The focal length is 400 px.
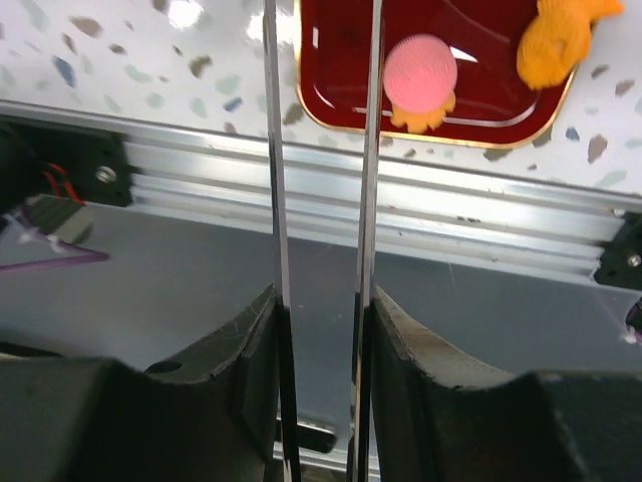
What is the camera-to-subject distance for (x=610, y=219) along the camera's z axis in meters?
0.31

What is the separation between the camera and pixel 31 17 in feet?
0.89

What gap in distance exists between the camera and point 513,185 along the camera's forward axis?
30.1cm

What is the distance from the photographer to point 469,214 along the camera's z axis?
0.32 m

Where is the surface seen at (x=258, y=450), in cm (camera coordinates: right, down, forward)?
(-1.7, 4.8, 9.3)

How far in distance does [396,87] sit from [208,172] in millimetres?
170

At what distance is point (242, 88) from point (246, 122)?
2.5 cm

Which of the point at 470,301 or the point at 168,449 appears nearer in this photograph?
the point at 168,449

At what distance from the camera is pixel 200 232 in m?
0.37

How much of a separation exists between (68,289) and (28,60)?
264 millimetres

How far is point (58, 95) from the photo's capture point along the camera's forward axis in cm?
30.7

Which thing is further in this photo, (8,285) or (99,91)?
(8,285)

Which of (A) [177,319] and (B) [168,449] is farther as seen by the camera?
(A) [177,319]

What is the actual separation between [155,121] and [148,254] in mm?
148

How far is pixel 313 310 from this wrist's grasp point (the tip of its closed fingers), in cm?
27.3

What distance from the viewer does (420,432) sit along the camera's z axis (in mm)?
65

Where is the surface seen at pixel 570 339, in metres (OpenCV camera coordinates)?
(0.241, 0.093, 0.390)

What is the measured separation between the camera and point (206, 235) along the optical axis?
37.3 cm

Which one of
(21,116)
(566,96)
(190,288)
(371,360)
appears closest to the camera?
(371,360)

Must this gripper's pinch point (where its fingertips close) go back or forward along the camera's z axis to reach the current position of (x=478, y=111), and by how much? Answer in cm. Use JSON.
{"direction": "forward", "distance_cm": 11.7}

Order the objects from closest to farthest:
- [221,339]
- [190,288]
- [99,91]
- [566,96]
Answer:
[221,339] → [566,96] → [99,91] → [190,288]

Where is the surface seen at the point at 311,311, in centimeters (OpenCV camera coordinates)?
(-1.9, 6.8, 41.9)

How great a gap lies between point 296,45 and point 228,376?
9.51 inches

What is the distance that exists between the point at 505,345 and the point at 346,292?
177 mm

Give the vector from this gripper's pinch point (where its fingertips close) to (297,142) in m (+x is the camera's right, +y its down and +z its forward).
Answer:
(-0.023, -0.099, 0.154)

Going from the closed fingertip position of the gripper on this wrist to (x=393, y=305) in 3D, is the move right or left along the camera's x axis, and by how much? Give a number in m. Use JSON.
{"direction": "right", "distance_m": 0.021}

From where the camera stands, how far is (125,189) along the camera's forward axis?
345 millimetres
